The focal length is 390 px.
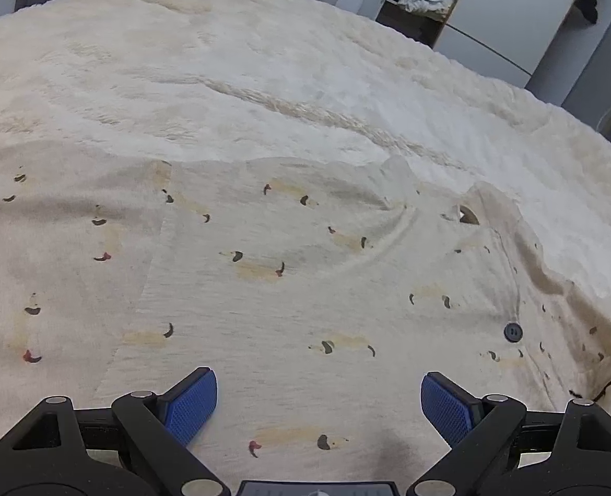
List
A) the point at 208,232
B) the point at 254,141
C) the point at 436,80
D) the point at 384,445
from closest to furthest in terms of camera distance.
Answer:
the point at 384,445 < the point at 208,232 < the point at 254,141 < the point at 436,80

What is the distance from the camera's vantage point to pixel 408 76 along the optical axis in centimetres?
86.3

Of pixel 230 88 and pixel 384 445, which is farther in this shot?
pixel 230 88

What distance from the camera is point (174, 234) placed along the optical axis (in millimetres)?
221

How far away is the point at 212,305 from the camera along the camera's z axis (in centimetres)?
19.8

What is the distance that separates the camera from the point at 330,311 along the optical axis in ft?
0.73

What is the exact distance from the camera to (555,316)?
1.013 ft

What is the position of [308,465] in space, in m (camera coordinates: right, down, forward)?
(0.001, 0.095, 0.150)

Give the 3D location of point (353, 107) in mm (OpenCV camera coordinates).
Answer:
(63, -188, 488)

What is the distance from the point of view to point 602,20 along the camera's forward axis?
60.81 inches

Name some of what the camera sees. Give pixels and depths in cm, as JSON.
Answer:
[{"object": "beige printed button-up garment", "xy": [280, 289], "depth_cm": 22.3}]

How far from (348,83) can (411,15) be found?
5.212 ft

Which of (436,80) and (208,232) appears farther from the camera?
(436,80)

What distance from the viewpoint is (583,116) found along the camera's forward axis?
169.1 cm

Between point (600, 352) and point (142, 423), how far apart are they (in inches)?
14.35

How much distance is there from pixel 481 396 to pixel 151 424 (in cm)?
20.1

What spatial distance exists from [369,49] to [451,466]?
1.06 m

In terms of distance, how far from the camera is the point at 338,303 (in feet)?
0.76
